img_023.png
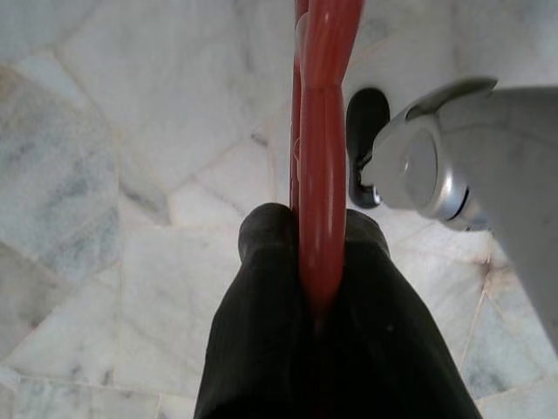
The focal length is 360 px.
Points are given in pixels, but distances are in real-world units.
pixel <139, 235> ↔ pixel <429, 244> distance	20.6 in
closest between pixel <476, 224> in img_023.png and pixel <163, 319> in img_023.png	pixel <476, 224> in img_023.png
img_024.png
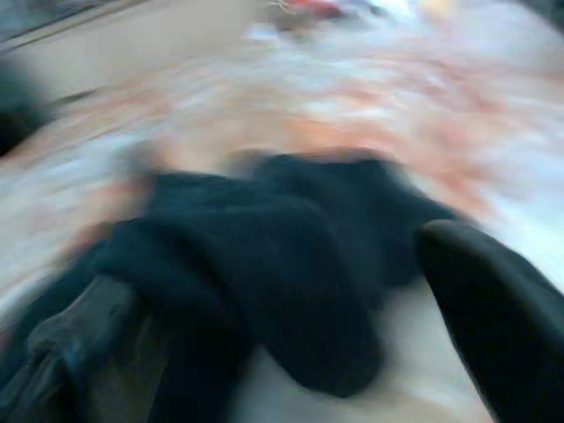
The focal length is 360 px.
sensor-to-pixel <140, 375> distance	2.6 in
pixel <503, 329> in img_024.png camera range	2.7 in
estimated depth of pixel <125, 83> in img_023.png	23.7 in
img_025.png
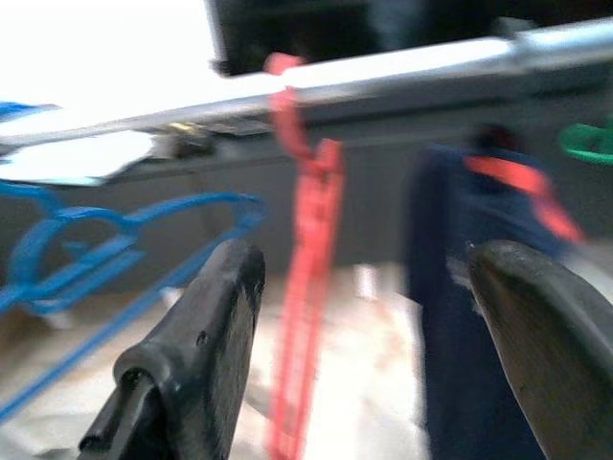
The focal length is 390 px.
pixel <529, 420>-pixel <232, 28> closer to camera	pixel <529, 420>
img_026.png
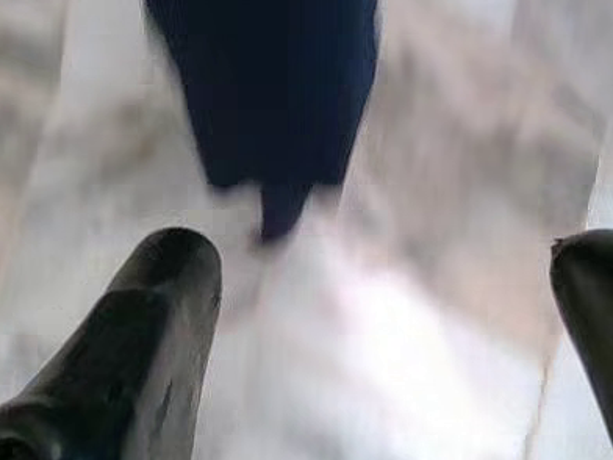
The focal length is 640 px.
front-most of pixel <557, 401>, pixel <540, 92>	pixel <557, 401>
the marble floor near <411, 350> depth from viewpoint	26.8 in
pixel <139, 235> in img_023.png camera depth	26.1 in
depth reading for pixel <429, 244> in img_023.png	24.2 in
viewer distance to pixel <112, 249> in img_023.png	26.5 in
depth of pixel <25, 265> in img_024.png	13.5 in
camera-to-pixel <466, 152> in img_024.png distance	10.5 in
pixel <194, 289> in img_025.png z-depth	2.9 in
